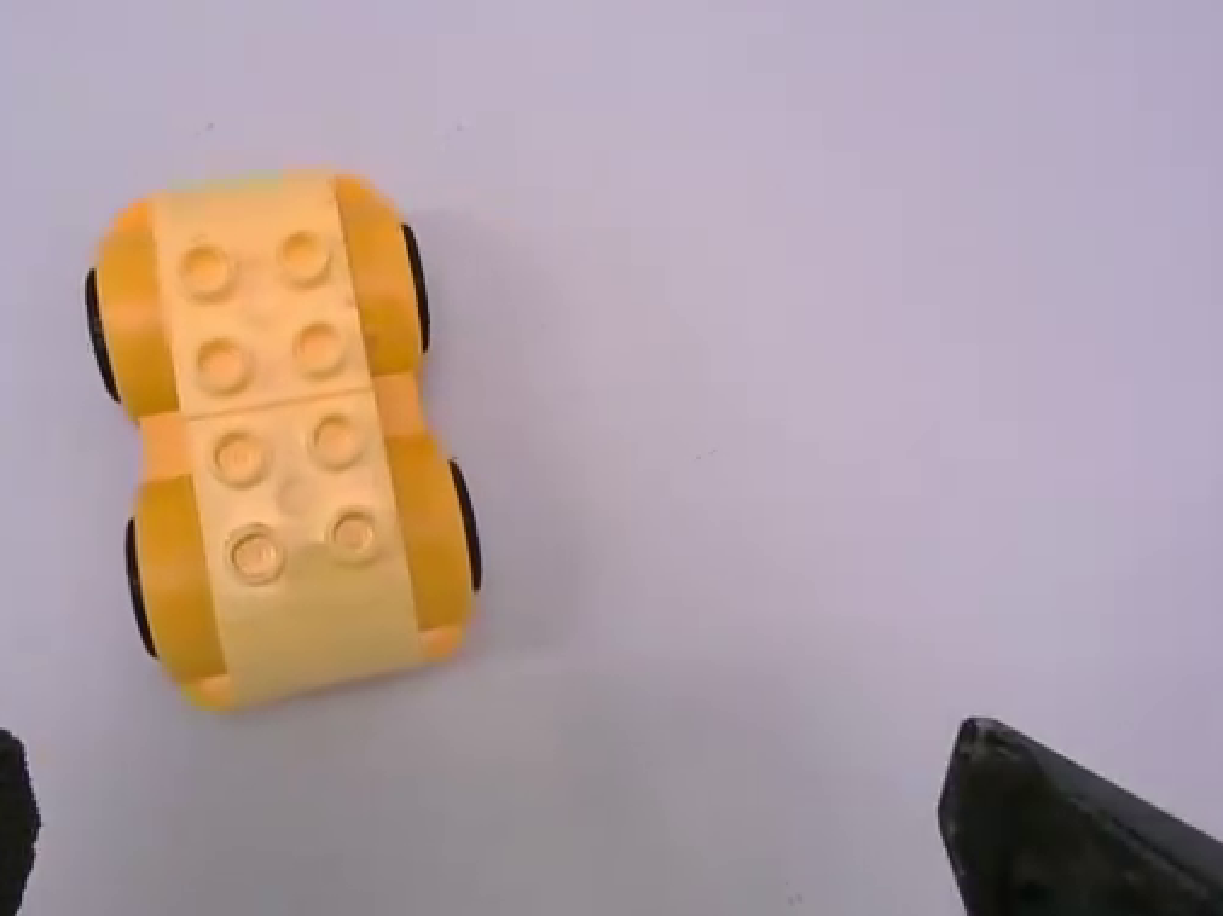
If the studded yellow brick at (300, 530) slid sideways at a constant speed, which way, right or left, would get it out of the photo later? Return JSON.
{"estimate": "right"}

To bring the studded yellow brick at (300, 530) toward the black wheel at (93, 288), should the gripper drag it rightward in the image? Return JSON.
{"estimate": "no"}

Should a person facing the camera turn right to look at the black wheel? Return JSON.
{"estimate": "yes"}

